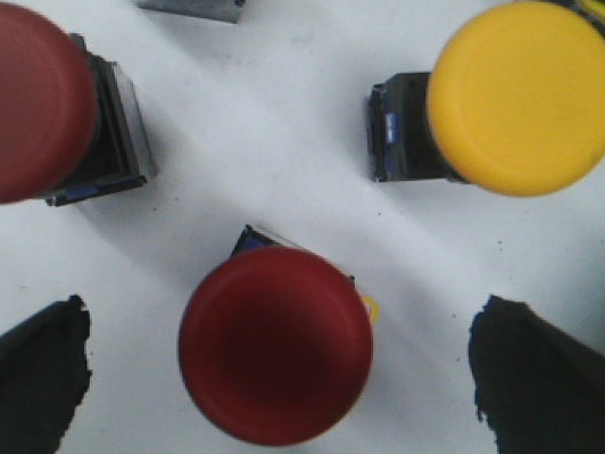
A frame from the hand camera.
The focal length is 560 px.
### Compute the norm of the vector from point [533, 331] to point [278, 17].
[A] 0.8 inches
[B] 2.7 inches
[C] 5.1 inches
[D] 1.5 inches
C

### Pick the farther one: point [540, 186] or point [278, 17].
[A] point [278, 17]
[B] point [540, 186]
A

### What's the depth of point [271, 148] in this frame?
[A] 2.2 inches
[B] 7.1 inches
[C] 3.9 inches
[D] 1.2 inches
B

### Depth estimate for point [288, 374], please.
[A] 4.2 inches
[B] 8.0 inches
A

### camera to point [533, 331] distance pls
[A] 16.5 inches
[B] 7.6 inches
[C] 1.6 inches
[D] 3.5 inches
D

### How far apart are point [207, 155] and point [271, 148] in real space, point to point?
[A] 0.8 inches
[B] 0.4 inches
A

### Could you estimate how far point [207, 155] is from the camera?
[A] 14.9 inches
[B] 7.0 inches
B

### Please report the distance between the lens and point [446, 170].
[A] 9.9 inches
[B] 5.2 inches
B

